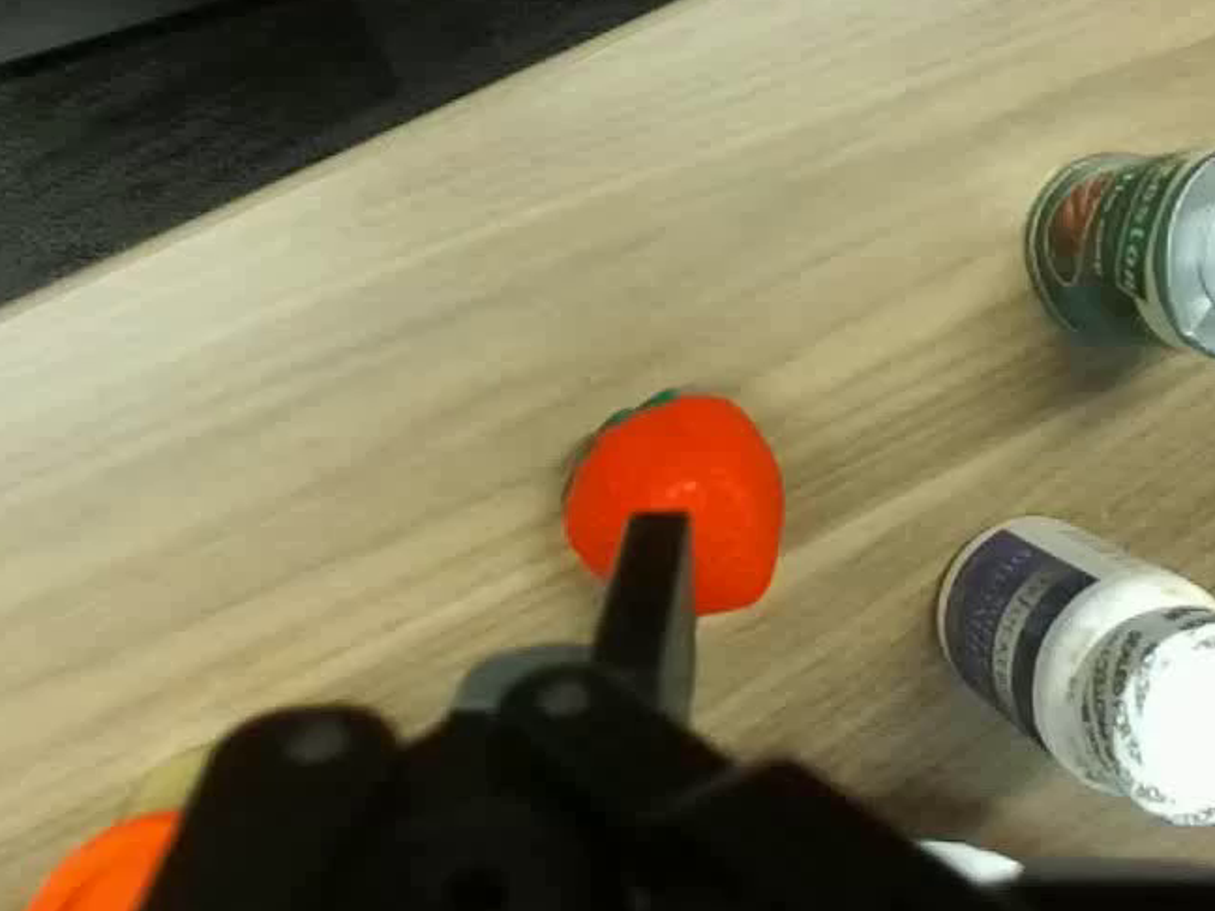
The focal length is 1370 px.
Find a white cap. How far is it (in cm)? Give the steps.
Position in the image: (1204, 724)
Opposite edges: (1193, 823), (1214, 614)
Apparent span = sqrt((1214 - 1193)^2 + (823 - 614)^2) = 210 px
True span ≈ 4.1 cm
Depth = focal length * true span / apparent span = 1370 * 4.1 / 210 = 26.7 cm
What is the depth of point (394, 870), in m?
0.107
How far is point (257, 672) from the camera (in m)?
0.291
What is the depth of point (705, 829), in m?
0.091
